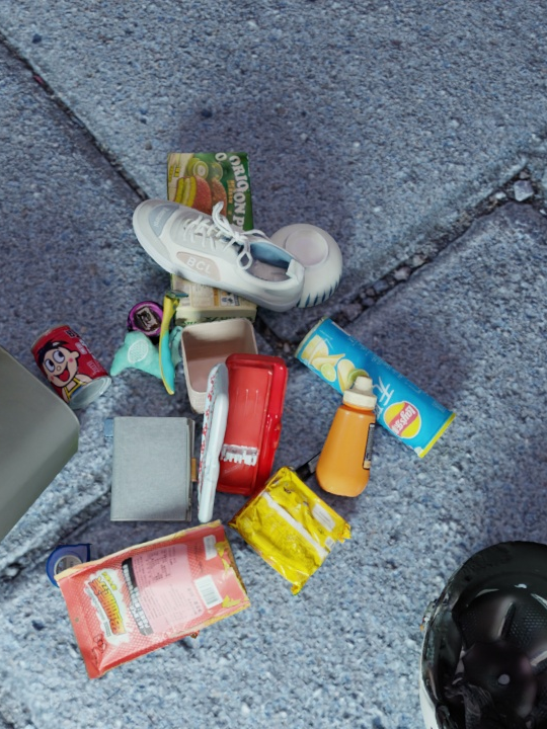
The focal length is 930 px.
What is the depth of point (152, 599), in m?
1.040
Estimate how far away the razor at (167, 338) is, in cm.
117.7
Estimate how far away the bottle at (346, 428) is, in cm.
115.3
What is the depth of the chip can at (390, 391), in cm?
119.9
